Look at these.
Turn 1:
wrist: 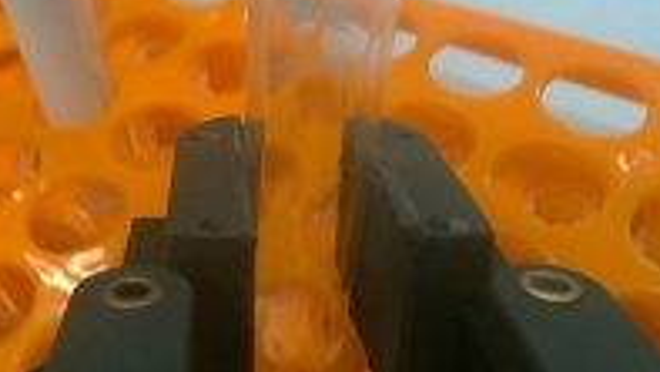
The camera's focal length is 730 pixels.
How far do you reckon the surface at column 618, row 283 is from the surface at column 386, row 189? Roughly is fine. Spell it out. five centimetres
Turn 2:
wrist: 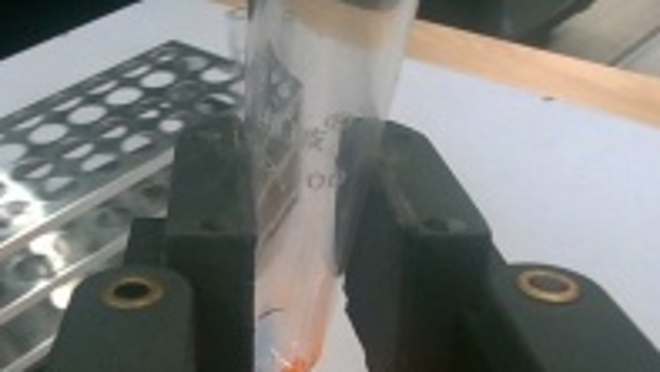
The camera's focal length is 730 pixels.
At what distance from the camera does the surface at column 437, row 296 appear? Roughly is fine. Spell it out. eight centimetres
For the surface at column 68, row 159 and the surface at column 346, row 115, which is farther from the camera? the surface at column 68, row 159
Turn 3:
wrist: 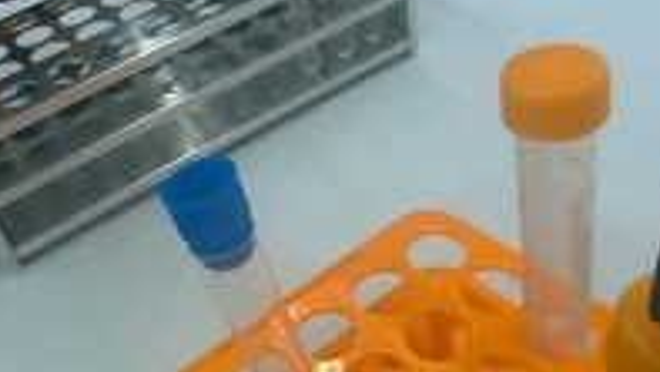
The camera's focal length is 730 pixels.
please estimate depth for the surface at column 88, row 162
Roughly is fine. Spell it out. thirty-three centimetres
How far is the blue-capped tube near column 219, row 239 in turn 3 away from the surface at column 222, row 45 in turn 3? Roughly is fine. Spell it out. twenty-two centimetres
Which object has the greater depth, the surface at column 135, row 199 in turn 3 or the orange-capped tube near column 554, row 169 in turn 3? the surface at column 135, row 199 in turn 3
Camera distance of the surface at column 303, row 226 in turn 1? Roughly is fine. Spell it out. nine centimetres
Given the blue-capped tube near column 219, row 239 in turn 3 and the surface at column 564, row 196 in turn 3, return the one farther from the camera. the surface at column 564, row 196 in turn 3
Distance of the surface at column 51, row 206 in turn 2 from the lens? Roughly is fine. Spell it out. thirty centimetres
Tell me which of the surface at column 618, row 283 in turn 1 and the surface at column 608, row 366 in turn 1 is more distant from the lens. the surface at column 618, row 283 in turn 1
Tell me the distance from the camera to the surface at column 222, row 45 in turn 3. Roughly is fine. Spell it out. thirty-four centimetres
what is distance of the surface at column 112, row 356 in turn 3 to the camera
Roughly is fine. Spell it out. twenty-eight centimetres
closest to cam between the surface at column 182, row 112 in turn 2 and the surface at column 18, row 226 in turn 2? the surface at column 18, row 226 in turn 2
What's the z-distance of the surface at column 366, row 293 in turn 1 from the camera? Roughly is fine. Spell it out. nine centimetres
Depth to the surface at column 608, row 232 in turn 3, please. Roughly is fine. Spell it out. twenty-nine centimetres
